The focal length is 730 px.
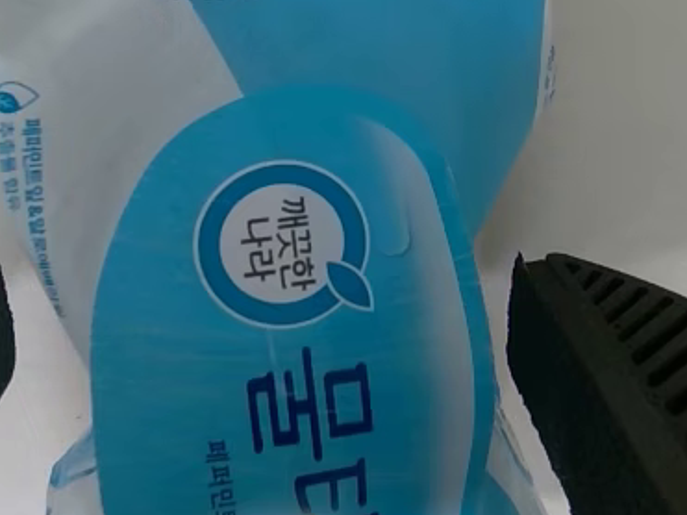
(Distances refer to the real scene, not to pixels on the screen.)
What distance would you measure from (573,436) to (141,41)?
0.249 feet

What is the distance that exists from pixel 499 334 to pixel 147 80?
0.298 feet

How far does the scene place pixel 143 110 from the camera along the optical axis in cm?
9.6

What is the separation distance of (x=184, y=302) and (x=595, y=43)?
0.318 feet

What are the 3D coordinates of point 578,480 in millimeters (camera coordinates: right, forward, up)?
(29, 91, -27)

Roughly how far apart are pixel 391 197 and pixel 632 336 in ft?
0.116

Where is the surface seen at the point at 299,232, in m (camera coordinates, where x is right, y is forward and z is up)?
(-0.005, 0.088, 0.003)

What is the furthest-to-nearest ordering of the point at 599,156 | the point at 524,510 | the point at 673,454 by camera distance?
the point at 599,156 → the point at 524,510 → the point at 673,454

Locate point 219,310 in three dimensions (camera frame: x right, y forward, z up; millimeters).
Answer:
(-15, 88, -6)

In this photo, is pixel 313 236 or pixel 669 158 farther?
pixel 669 158

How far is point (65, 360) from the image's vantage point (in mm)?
150

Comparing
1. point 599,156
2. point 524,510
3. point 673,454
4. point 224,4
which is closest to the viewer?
point 673,454

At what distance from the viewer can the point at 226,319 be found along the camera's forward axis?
8.8 centimetres

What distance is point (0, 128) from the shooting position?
0.094 metres

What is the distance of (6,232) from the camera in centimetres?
14.2

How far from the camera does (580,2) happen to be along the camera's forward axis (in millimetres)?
137

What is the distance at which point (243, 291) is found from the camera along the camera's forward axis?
0.290 feet

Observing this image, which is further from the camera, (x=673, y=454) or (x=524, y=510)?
(x=524, y=510)

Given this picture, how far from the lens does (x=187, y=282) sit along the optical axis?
3.45 inches

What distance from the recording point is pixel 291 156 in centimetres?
8.8

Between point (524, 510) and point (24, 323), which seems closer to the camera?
point (524, 510)

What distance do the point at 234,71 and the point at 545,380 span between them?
60 millimetres
